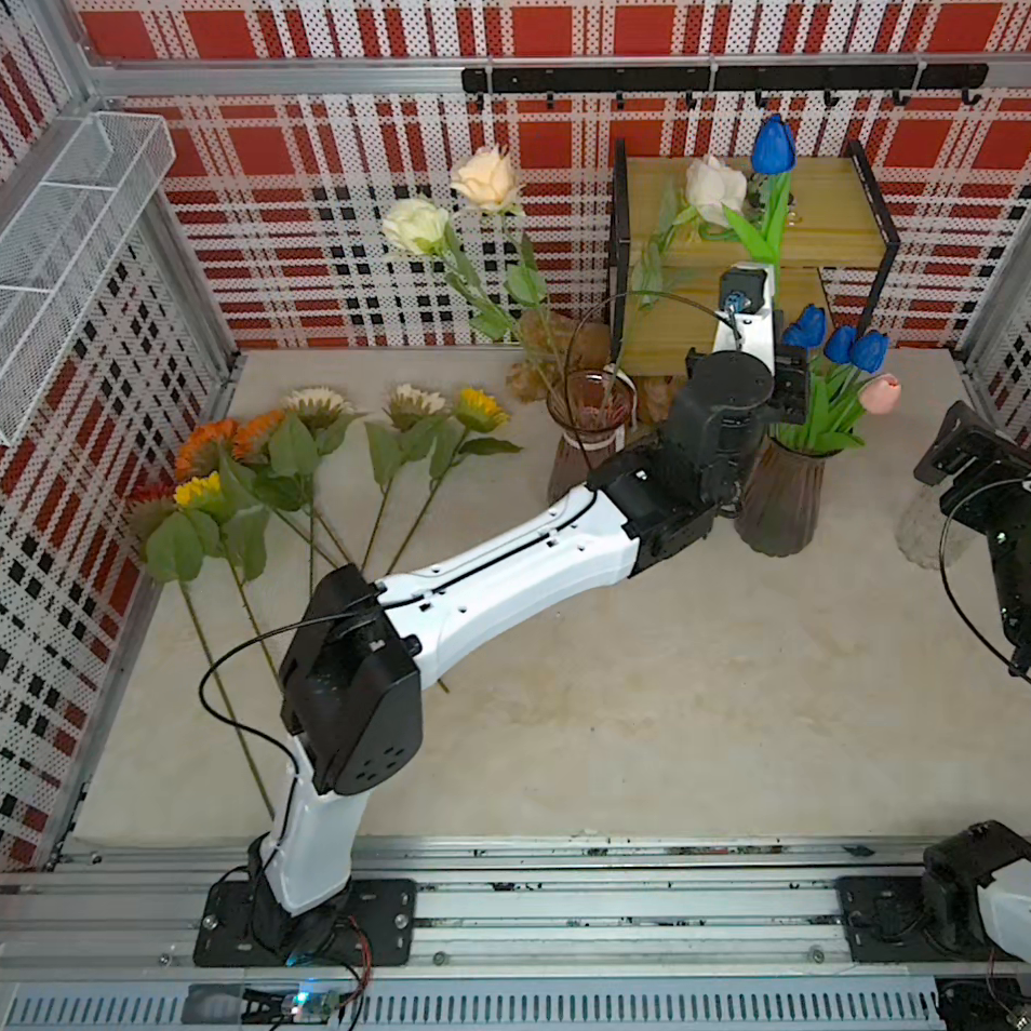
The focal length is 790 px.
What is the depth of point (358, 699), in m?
0.468
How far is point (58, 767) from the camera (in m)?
0.881
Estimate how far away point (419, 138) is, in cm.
100.8
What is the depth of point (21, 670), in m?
0.824
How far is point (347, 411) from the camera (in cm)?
114.0
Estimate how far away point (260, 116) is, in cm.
97.7
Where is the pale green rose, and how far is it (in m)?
(416, 224), 0.801 m
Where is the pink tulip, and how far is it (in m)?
(880, 396), 0.769 m
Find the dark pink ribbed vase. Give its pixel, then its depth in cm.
(784, 524), 96.1 cm
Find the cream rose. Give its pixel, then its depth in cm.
(490, 177), 78.0 cm
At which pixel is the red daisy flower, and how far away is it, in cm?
(145, 505), 100.8 cm
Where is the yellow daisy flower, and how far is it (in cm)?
(476, 410), 110.2 cm
